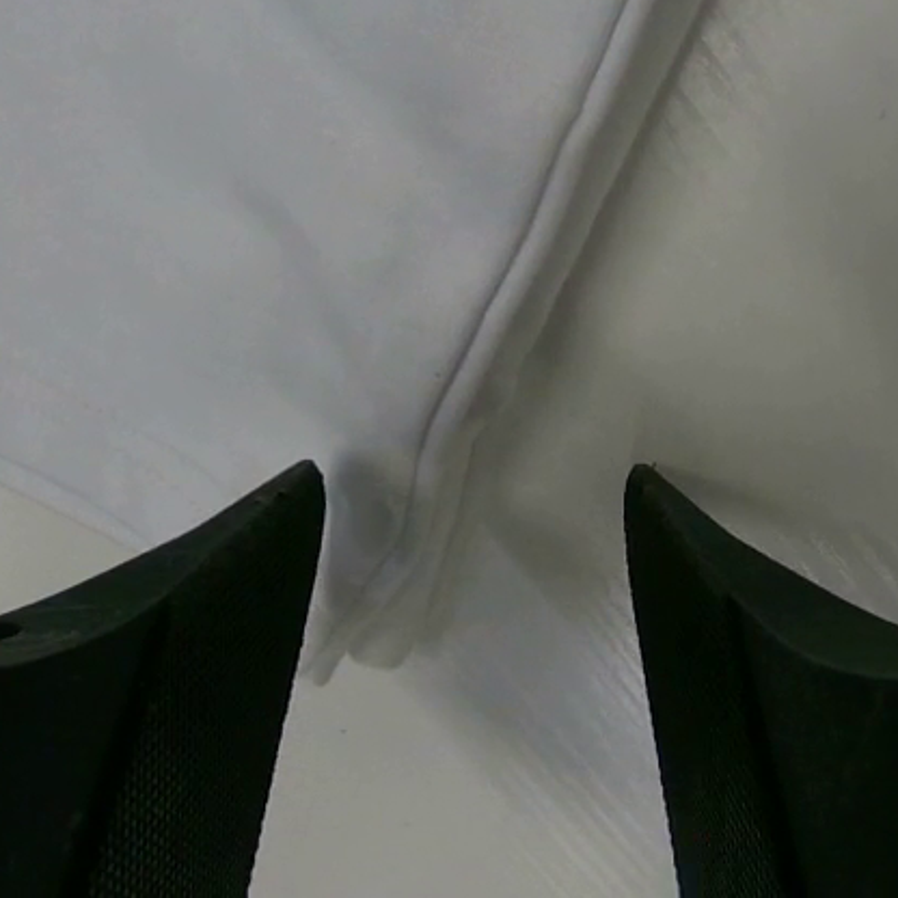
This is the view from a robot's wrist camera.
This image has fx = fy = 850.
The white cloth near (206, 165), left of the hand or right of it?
Compared with the jaws, the white cloth near (206, 165) is off to the left.
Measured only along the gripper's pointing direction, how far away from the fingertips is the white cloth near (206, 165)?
The along-axis distance from the fingertips to the white cloth near (206, 165) works out to 0.048 m.
